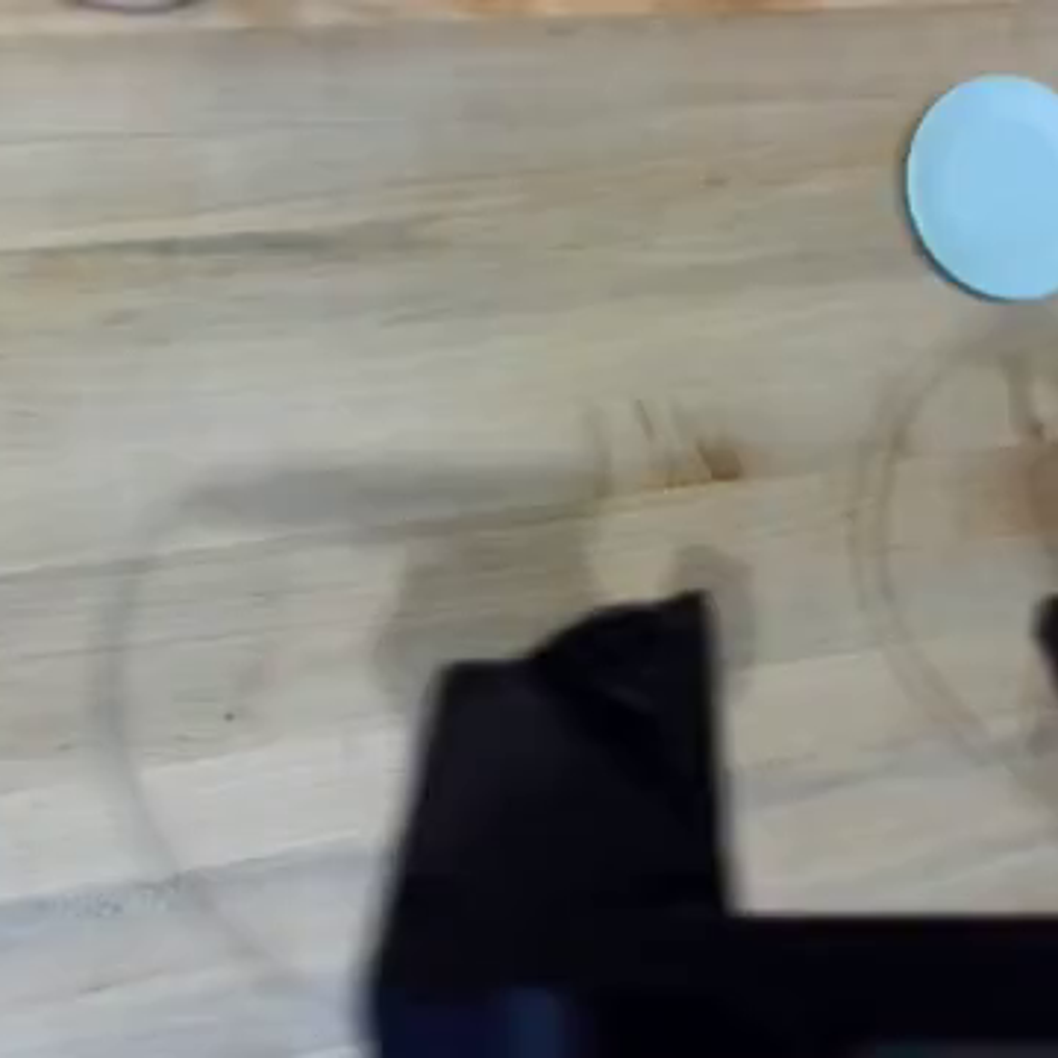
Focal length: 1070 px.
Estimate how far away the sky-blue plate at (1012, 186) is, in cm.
55.1
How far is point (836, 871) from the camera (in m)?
0.53
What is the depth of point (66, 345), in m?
0.46
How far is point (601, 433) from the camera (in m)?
0.51
